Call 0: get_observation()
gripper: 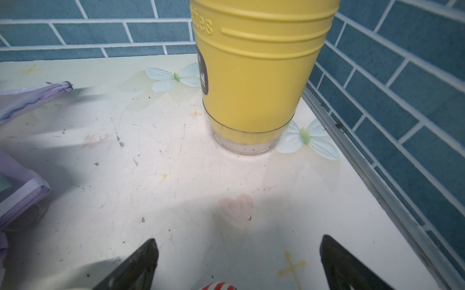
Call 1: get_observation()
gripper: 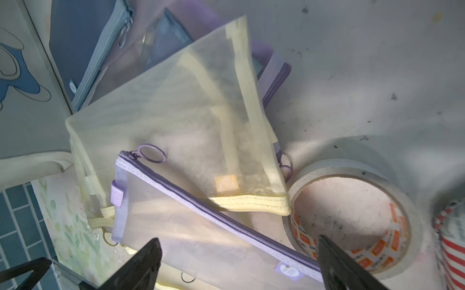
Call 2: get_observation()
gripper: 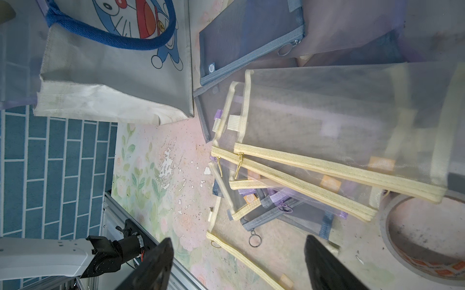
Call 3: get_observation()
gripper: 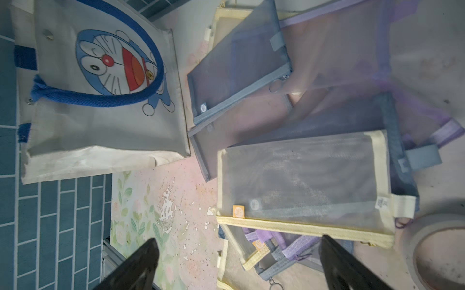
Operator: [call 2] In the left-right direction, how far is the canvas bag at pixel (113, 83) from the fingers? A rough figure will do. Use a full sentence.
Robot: The lateral shift required before the jaws line up with the canvas bag at pixel (113, 83) is 202 millimeters to the left.
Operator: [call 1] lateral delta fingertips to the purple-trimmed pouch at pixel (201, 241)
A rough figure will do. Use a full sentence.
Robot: The side-to-side move that centers the gripper on the purple-trimmed pouch at pixel (201, 241) is 35 millimeters to the left.
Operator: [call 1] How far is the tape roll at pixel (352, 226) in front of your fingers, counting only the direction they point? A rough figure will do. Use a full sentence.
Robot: Only counting the approach direction, the tape roll at pixel (352, 226) is forward of the fingertip plane by 40 millimeters.
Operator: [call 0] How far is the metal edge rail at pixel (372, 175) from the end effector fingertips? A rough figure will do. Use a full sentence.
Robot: The Euclidean distance from the gripper fingertips to the metal edge rail at pixel (372, 175) is 234 millimeters.
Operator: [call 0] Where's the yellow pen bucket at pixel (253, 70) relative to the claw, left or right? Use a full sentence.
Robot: For alignment with the yellow pen bucket at pixel (253, 70), the direction of travel is right.
